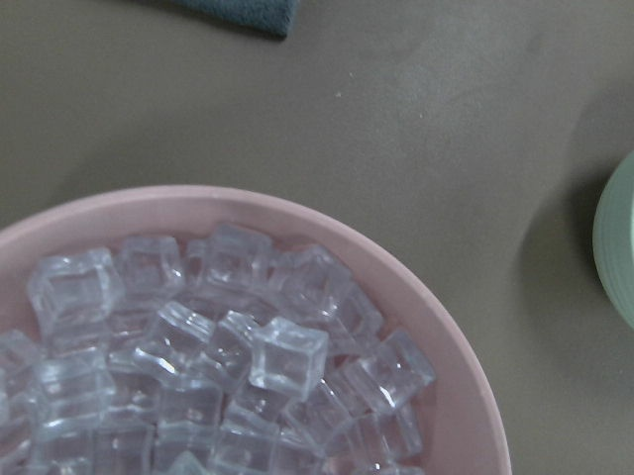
How far should the jaws open to grab the ice at 289,350? Reply in plain English. To fit around the ice at 289,350, the fingers should spread 27 millimetres.
Give me the depth of the ice at 289,350. Reply in plain English. The ice at 289,350 has a depth from the camera of 169 millimetres.
